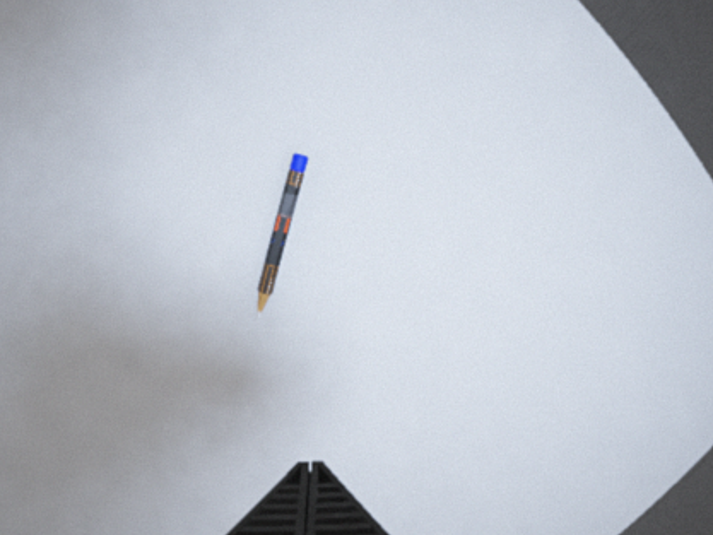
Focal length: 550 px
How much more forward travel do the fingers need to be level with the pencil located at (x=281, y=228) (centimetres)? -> About 19.0 cm
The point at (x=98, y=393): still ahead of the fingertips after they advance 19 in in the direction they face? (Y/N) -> N
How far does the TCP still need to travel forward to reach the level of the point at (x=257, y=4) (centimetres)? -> About 20.1 cm
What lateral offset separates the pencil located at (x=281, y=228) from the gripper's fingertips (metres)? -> 0.024 m left
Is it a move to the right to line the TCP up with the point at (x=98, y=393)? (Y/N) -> N
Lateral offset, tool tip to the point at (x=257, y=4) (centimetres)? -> 4.1 cm left
